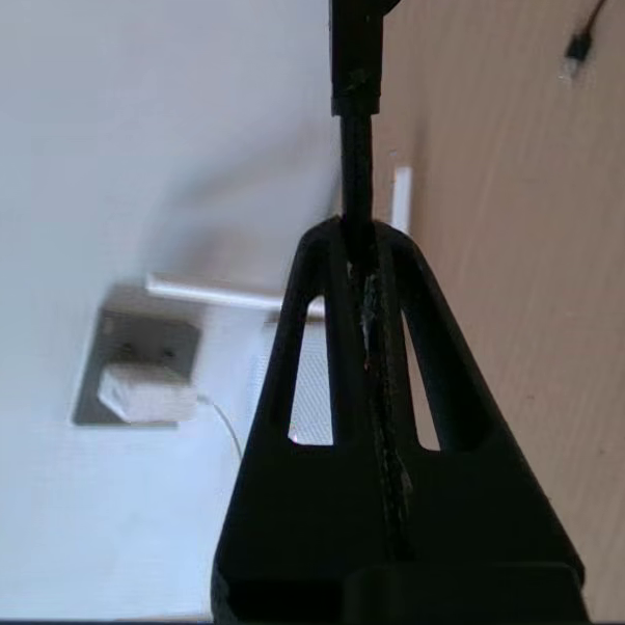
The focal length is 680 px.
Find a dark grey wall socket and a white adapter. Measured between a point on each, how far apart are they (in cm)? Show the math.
Dark grey wall socket: at (128, 338), depth: about 50.2 cm
White adapter: at (142, 395), depth: about 48.9 cm
Difference in the image plane: about 4.1 cm
Depth difference = 50.2 - 48.9 = 1.3 cm
Total distance = sqrt(difference in the image plane^2 + depth difference^2) = sqrt(4.1^2 + 1.3^2) = 4.3 cm
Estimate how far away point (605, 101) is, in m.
0.432
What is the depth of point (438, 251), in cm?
50.8
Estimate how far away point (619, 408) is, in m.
0.399
